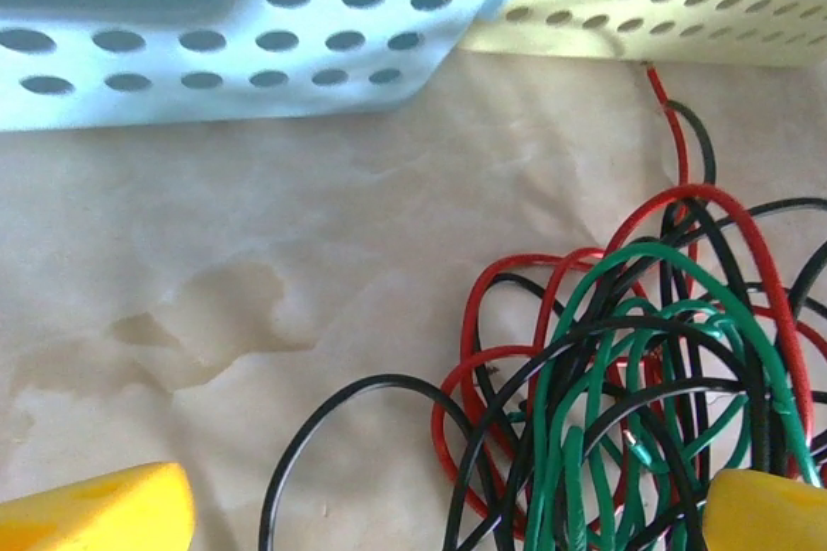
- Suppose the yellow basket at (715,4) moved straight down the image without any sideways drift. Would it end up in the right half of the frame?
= yes
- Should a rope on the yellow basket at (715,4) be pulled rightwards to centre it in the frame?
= no
